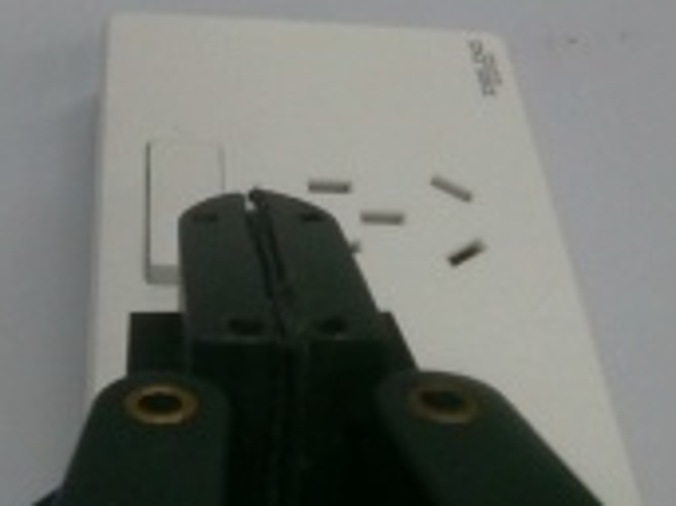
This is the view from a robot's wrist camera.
Can you tell if the point at (96, 187) is closer to the camera than the point at (579, 239)?
yes

Can you tell if the point at (484, 440) is closer to the camera than the point at (492, 286)?
yes

How far is the point at (124, 53) from where the picture was taken?
Approximately 16.5 centimetres.

Range to the point at (460, 294)?
It's roughly 15.6 centimetres from the lens.

From this vantage point, how far off is the point at (73, 357)?
Looks like 15.7 centimetres.

How distant is the point at (460, 294) from the point at (96, 187)?
It comes to 6.7 centimetres.

Estimate how far the point at (124, 53) lies from the point at (73, 357) in the physical scene.
Close to 6.1 centimetres.

